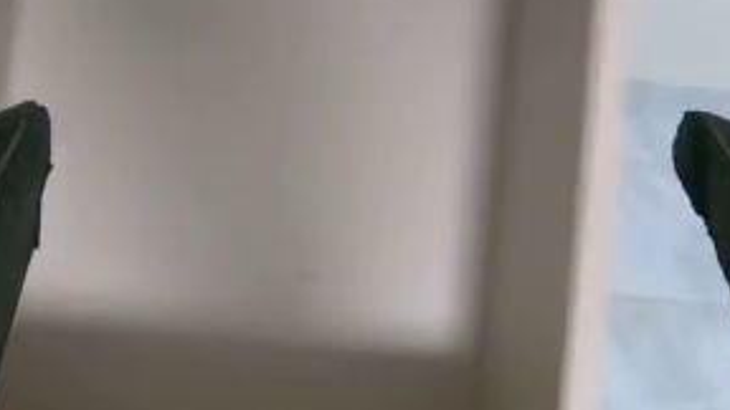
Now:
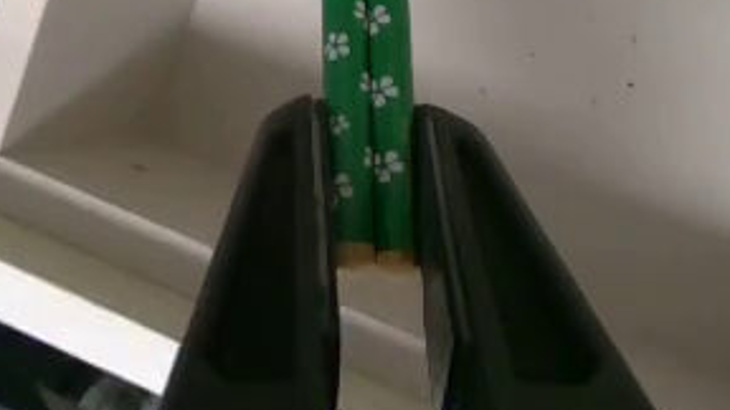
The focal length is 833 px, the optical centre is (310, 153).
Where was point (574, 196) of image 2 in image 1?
[287, 355]
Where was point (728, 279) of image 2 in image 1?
[403, 379]
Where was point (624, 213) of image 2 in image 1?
[324, 357]
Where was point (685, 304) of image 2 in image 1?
[382, 405]
